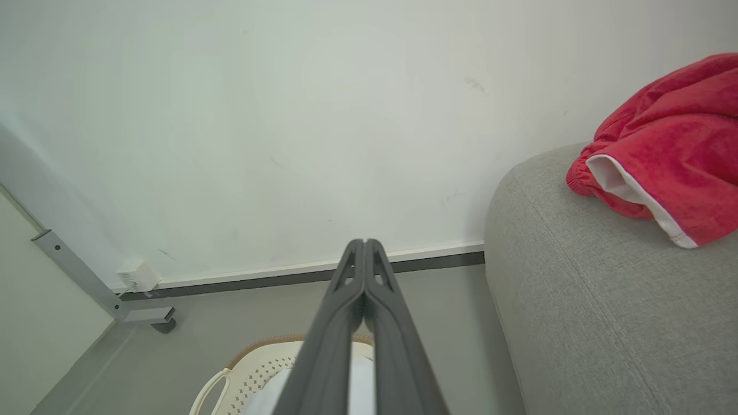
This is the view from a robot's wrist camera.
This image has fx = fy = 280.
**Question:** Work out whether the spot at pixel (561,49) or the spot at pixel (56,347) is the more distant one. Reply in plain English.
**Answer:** Probably the spot at pixel (56,347).

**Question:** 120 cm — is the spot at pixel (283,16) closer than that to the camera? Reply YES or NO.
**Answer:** YES

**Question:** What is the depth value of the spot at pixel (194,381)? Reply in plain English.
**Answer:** 66.6 cm.

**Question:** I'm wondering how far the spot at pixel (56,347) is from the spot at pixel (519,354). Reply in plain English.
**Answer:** The distance is about 101.6 cm.

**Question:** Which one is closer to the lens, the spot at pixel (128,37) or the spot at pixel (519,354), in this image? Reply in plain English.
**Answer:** The spot at pixel (519,354) is closest.

